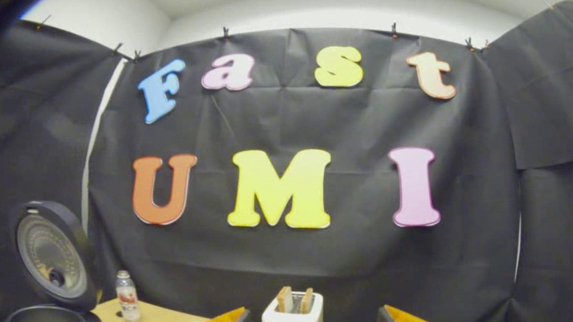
[request] Is the surface at 414,122 more in the foreground than the surface at 178,40? (Y/N)
[reply] Y
[request] Is the surface at 123,195 at a shallower depth than the surface at 476,206? (Y/N)
[reply] N
[request] How far is the surface at 414,122 away from the surface at 476,188? Reply in plain English.
[reply] The surface at 414,122 and the surface at 476,188 sit about 37.2 cm from each other.
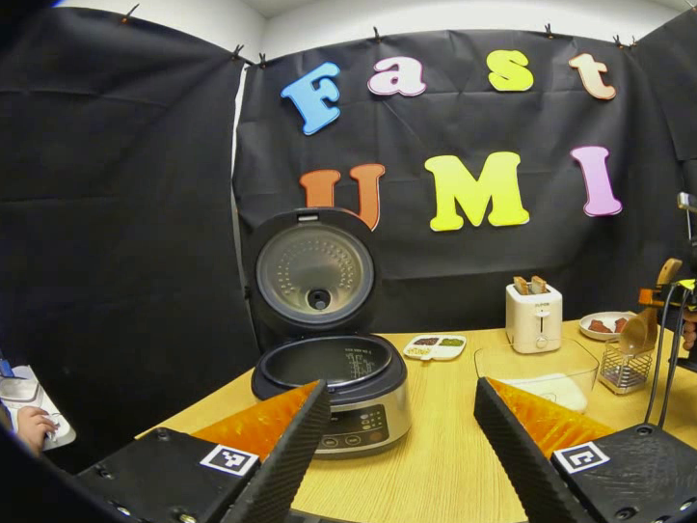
[request] Is the surface at 337,32 more in the foreground than the chopstick holder at pixel 627,367? (Y/N)
[reply] N
[request] Is the surface at 297,181 at a shallower depth than the white toaster at pixel 533,316? (Y/N)
[reply] N
[request] How far is the white toaster at pixel 533,316 away from the chopstick holder at pixel 627,367? Reply in plain English.
[reply] The white toaster at pixel 533,316 and the chopstick holder at pixel 627,367 sit about 25.9 cm from each other.
